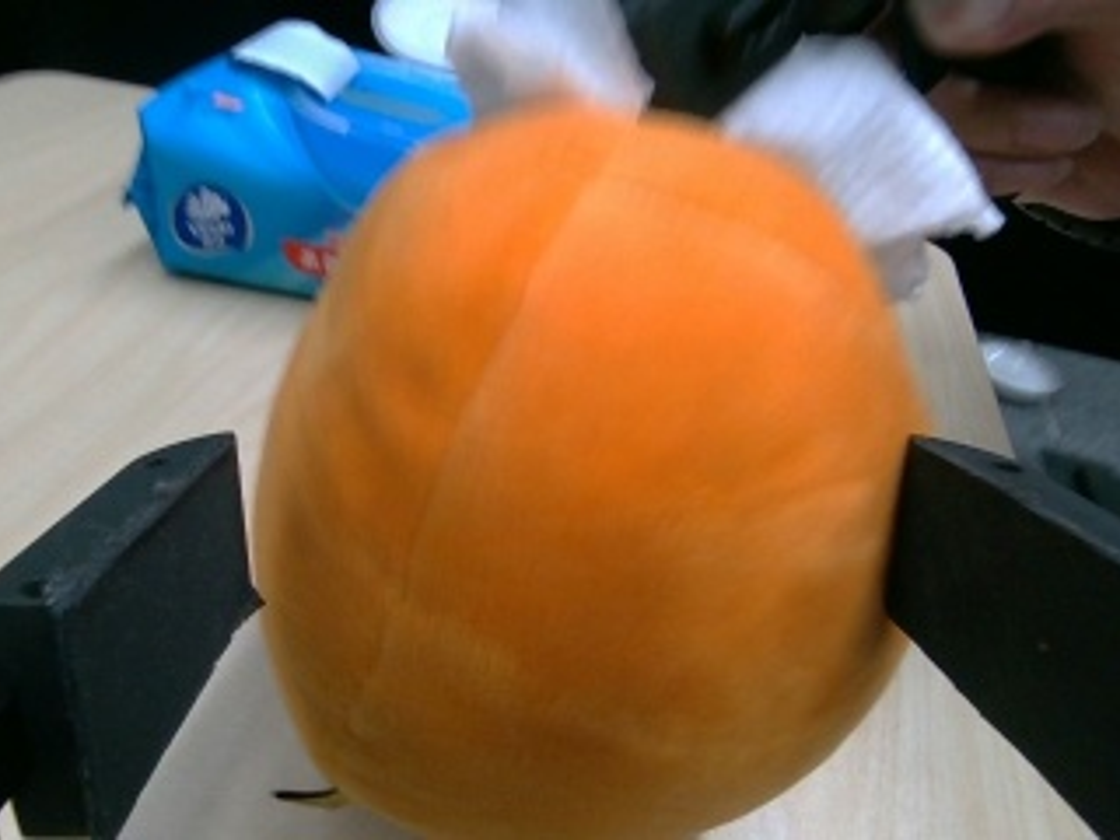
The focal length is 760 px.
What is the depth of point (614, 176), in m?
0.080
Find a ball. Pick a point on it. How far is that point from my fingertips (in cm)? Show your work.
Where the fingertips would meet: pixel (561, 470), depth ≈ 11.4 cm
Ball: pixel (589, 474), depth ≈ 7.4 cm
Ahead = object depth − fingertip depth = 7.4 − 11.4 = -4.0 cm
Right of the fingertips ≈ -0.1 cm
Down from the fingertips ≈ -0.2 cm
Distance = √(ahead² + right² + down²) = √((-4.0)² + (-0.1)² + (-0.2)²) = 4.0 cm
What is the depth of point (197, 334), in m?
0.289
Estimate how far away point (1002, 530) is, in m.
0.077
